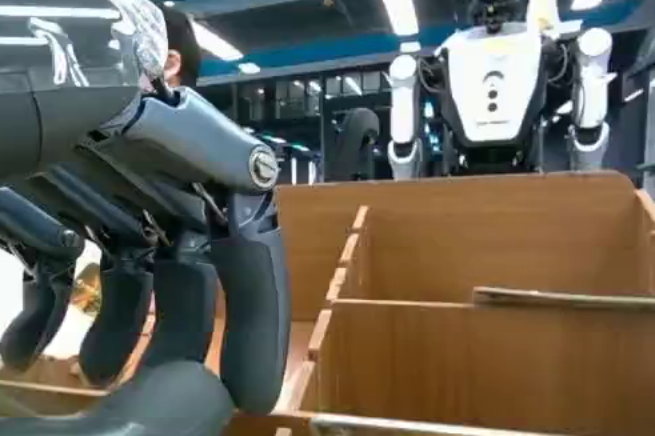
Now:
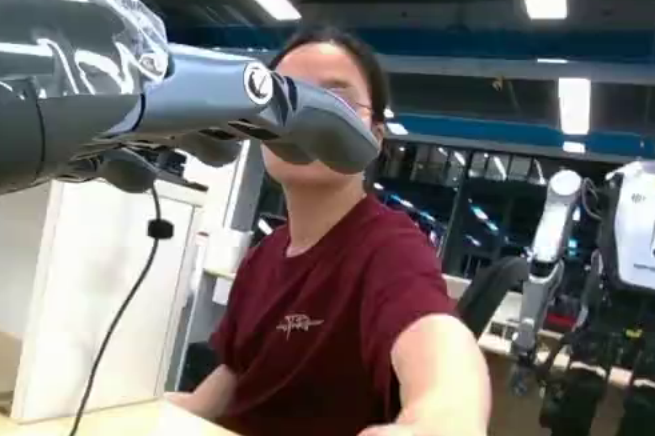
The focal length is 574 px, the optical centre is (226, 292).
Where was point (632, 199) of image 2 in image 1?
[460, 67]
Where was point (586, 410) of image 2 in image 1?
hidden
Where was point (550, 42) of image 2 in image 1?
out of view
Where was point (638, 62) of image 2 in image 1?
out of view
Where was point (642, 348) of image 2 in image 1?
hidden
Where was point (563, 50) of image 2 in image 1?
out of view
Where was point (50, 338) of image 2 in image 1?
out of view
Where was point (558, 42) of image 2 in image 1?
out of view
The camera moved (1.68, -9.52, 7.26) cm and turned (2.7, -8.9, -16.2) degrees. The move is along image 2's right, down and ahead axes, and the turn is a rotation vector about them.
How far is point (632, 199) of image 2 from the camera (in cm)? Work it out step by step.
Same point in image 1: (460, 67)
Lens distortion: too large to triangulate
Depth by eye ≈ 157.5 cm
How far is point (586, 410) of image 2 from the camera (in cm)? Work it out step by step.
Same point in image 1: hidden, so can't triangulate
Depth by eye ≈ 171.8 cm
